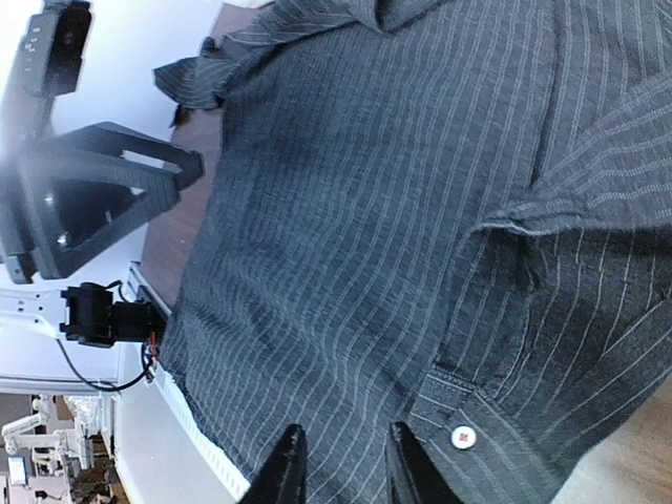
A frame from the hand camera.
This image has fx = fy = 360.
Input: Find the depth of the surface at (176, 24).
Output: 56.8 centimetres.
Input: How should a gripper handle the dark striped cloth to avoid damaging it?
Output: Pinch a fold gently and lift slowly
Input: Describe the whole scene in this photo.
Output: A dark garment with thin pale stripes lies spread and partly folded on a wooden surface. A dark robot gripper arm reaches in from the left, near white surfaces and a black device with a cable. The dark tips of the camera's own gripper show at the bottom edge.
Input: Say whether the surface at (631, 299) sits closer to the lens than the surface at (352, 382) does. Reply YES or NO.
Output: YES.
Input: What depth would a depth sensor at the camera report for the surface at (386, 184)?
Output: 23.4 centimetres.
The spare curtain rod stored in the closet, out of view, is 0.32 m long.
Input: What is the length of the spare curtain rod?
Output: 0.32 m
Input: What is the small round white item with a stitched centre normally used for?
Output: Fastening a garment
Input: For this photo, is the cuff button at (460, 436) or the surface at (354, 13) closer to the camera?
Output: The cuff button at (460, 436).
